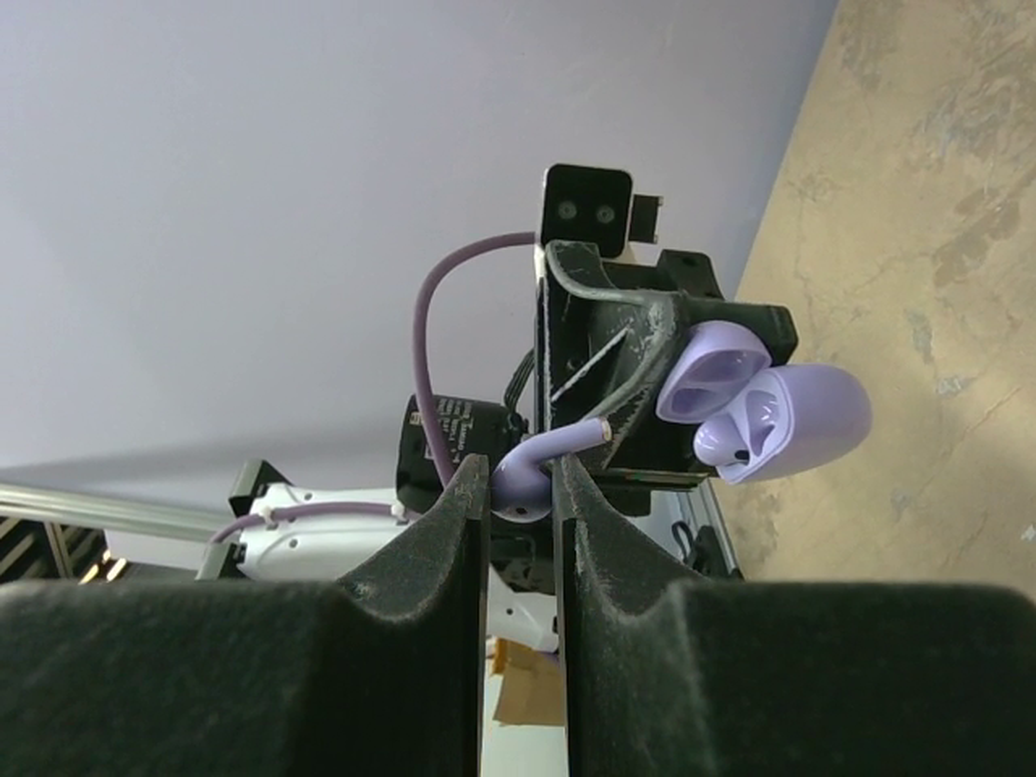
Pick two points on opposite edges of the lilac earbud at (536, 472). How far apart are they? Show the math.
Actual span ≈ 2.8 cm
Edges: (501, 515), (577, 423)
Apparent span = √((577 − 501)² + (515 − 423)²) = 119 px
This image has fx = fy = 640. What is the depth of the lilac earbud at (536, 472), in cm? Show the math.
Depth = focal length × actual span / apparent span = 640 × 2.8 / 119 = 15.1 cm
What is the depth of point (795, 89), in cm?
57.6
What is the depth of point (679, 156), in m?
0.617
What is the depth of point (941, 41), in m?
0.373
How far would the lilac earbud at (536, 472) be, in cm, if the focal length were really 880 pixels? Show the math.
Depth = focal length × actual span / apparent span = 880 × 2.8 / 119 = 20.7 cm
